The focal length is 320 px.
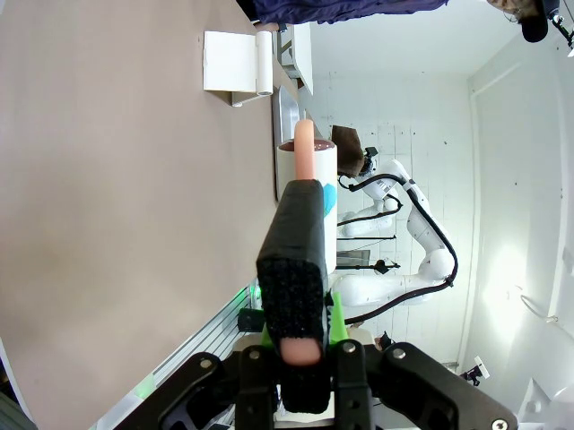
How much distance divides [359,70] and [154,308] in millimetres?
3896

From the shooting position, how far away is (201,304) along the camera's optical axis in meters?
0.46

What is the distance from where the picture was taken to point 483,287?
130.85 inches

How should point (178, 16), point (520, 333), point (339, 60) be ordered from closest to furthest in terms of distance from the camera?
point (178, 16) < point (520, 333) < point (339, 60)

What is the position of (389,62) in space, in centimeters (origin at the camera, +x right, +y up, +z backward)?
(108.7, 192.2, -321.4)

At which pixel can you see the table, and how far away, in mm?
(117, 198), 281 mm

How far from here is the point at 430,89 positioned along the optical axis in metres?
3.43

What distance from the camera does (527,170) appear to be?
88.79 inches

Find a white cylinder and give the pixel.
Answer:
[319, 159]

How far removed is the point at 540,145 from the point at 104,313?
9.438ft

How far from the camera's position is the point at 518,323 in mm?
2410

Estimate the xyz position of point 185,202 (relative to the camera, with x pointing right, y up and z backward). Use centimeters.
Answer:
(-14.5, 4.0, -41.5)

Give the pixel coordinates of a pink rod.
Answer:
[305, 134]

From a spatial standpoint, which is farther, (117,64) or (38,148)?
(117,64)

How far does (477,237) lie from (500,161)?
1.11 m

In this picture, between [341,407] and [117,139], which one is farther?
[117,139]

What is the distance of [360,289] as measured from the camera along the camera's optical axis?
1.01 m

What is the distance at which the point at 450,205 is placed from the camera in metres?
3.62

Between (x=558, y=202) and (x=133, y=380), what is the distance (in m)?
2.65

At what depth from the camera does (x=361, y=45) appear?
2.92 metres
